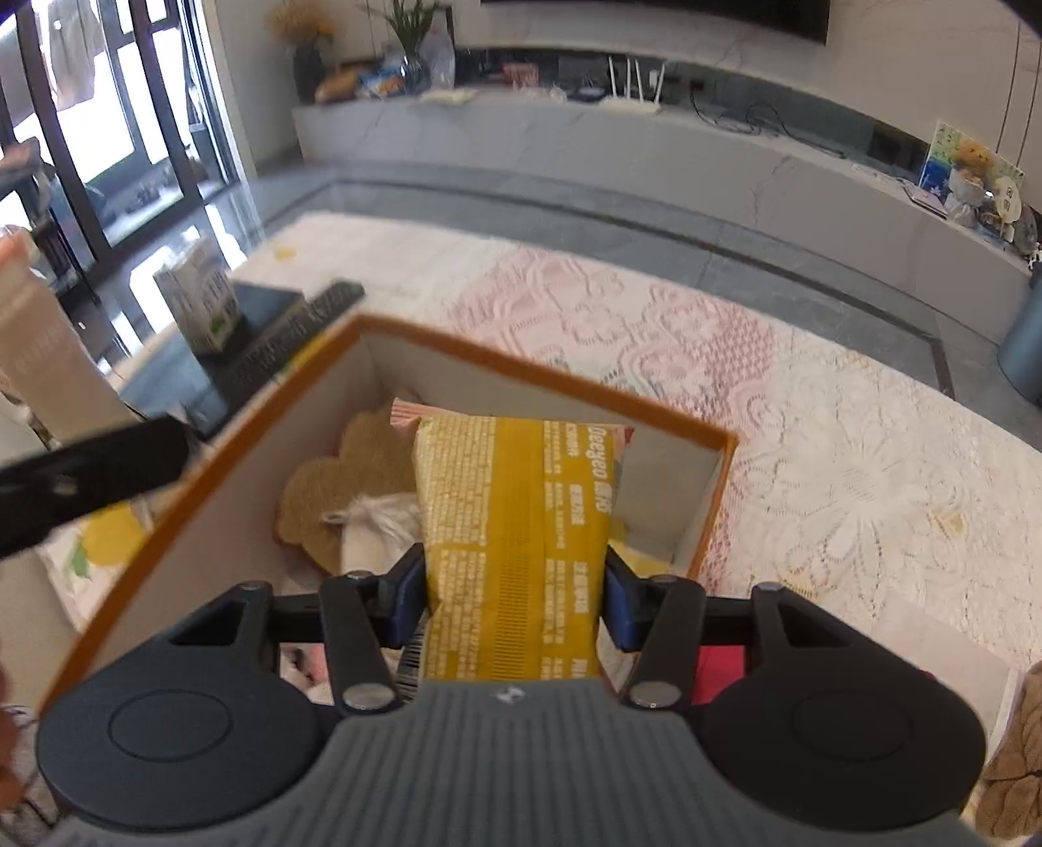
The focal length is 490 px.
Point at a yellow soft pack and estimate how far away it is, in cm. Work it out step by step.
Position in the image: (515, 498)
Edge pixels: (425, 545), (603, 557)
Span in pixels = sqrt((603 - 425)^2 + (557 - 545)^2) = 178 px
Actual span: about 4.2 cm
Distance = focal length * actual span / span in pixels = 490 * 4.2 / 178 = 11.6 cm
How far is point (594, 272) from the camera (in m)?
0.474
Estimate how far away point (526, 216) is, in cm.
142.9
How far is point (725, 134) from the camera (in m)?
1.165
